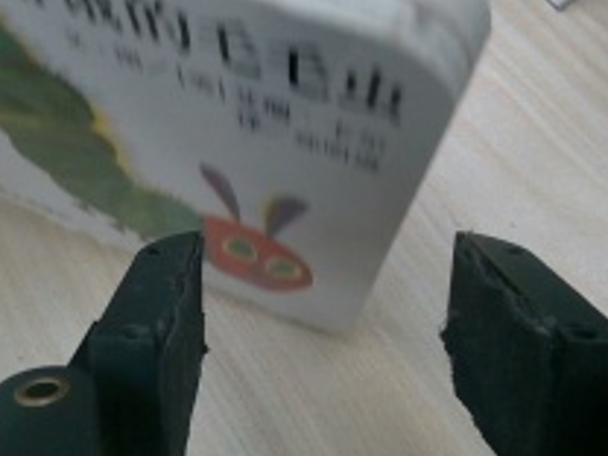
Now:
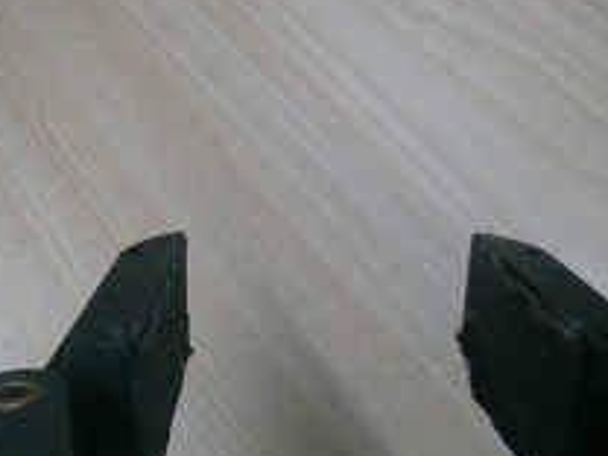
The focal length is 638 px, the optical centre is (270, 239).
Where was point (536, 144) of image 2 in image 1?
[495, 160]
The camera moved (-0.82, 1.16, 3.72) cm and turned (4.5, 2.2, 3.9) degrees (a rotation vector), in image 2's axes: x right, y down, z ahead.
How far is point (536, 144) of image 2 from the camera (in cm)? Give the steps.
In image 1: (495, 160)
Lens distortion: small
Corrected for the turn = (495, 160) rotated by (-4.5, -2.2, -3.9) degrees = (462, 197)
Disparity in x = 462 - 536 = -74 px
Pixels from centre = 462 - 270 = 192 px
Depth = (focal length * move right - pixels from centre * move ahead) / disparity = (638 * (-0.82) - 192 * 3.72) / (-74) = (-523.16 - 714.24) / (-74) = -1237.4 / (-74) = 16.7 cm
